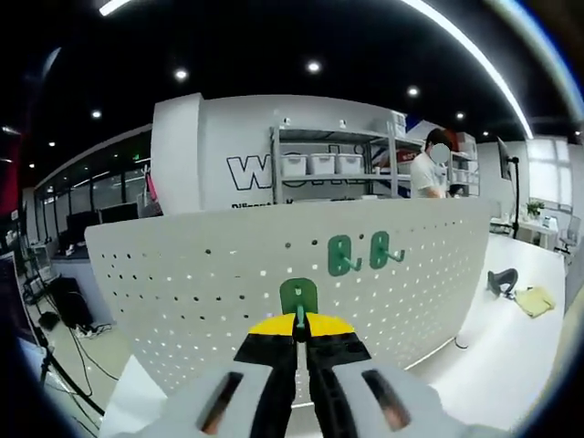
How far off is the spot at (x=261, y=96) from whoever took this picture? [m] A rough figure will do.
About 2.34 metres.
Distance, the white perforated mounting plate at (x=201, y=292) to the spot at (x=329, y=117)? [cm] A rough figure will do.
Somewhere around 303 centimetres.
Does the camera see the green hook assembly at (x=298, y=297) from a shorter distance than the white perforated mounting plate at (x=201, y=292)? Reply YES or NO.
YES
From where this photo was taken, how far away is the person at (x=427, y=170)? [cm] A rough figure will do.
Estimated at 119 centimetres.
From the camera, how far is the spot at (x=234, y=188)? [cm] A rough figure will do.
About 247 centimetres from the camera.
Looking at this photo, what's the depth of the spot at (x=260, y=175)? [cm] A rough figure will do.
252 centimetres or so.
